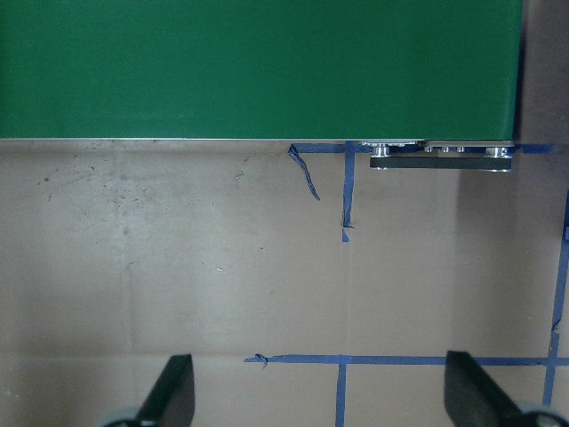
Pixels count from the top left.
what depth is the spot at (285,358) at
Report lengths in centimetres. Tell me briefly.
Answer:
47.6 cm or so.
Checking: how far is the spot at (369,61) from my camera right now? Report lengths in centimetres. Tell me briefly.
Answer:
Somewhere near 35.8 cm.
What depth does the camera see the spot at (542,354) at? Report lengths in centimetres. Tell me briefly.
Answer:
Roughly 46.8 cm.
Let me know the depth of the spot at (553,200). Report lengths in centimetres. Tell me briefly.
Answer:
It's roughly 44.1 cm from the lens.
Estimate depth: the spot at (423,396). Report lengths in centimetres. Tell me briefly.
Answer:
That's 48.0 cm.
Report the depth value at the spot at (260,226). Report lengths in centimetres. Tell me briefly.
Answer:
Its depth is about 45.3 cm.
